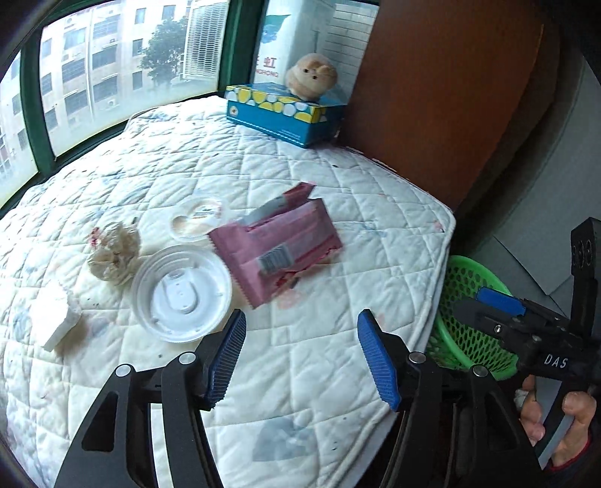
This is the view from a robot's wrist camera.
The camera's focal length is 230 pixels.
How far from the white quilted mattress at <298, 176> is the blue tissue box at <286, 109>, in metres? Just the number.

0.145

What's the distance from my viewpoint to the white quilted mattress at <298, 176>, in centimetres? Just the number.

34.4

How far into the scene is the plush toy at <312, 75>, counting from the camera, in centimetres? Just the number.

30.2

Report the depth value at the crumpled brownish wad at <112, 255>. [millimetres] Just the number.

162

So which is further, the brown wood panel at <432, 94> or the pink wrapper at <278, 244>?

brown wood panel

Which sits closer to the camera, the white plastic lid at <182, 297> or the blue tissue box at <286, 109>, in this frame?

white plastic lid

